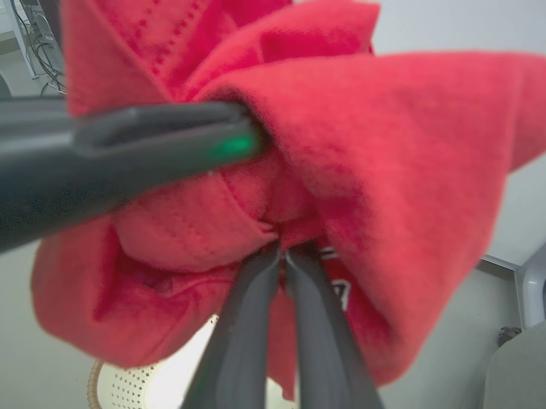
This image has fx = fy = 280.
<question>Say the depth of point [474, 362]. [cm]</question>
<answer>52.5 cm</answer>
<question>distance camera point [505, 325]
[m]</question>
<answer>0.573 m</answer>
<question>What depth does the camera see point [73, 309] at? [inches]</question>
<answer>3.2 in</answer>
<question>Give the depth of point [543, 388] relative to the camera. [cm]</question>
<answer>28.3 cm</answer>
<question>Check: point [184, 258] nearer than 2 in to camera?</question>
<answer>no</answer>
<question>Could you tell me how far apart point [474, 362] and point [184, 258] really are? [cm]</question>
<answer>68.4 cm</answer>
